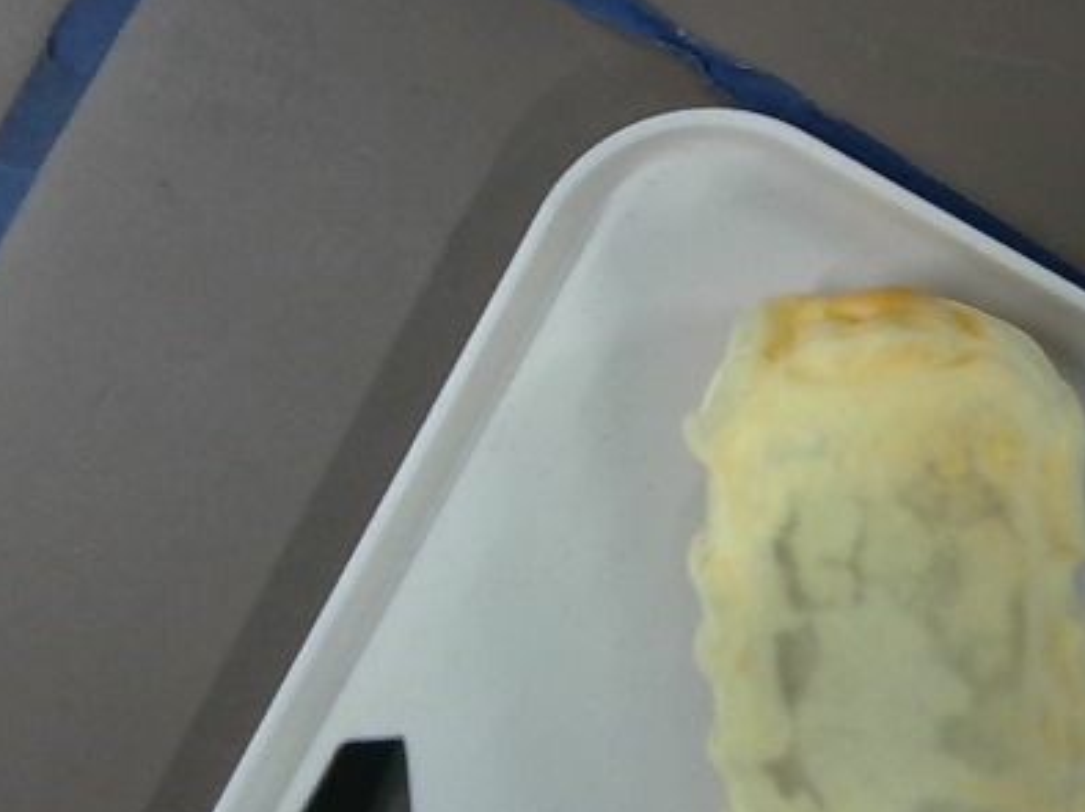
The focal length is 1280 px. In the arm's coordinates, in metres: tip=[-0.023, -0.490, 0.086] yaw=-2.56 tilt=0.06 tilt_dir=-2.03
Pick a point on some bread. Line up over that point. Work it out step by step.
Bread: pixel (896, 639)
Spot straight below the gripper: (754, 626)
Gap right in the image ~ 0.022 m
Gap up in the image ~ -0.001 m
Image right, in the arm's axes = (cos(yaw), sin(yaw)) = (cos(-2.56), sin(-2.56)) = (-0.836, -0.549)
Image up, in the arm's axes = (-sin(yaw), cos(yaw)) = (0.549, -0.836)
Move = gap right * image right + gap up * image up = 0.022 * (-0.836, -0.549) + (-0.001) * (0.549, -0.836) = (-0.019, -0.011) m
New position = tip + move = (-0.023, -0.490) + (-0.019, -0.011) = (-0.042, -0.501) m
Distance to move = sqrt((-0.019)**2 + (-0.011)**2) = 0.022 m
Already lined up (within 0.02 m)? 0.022 >= 0.02, so no
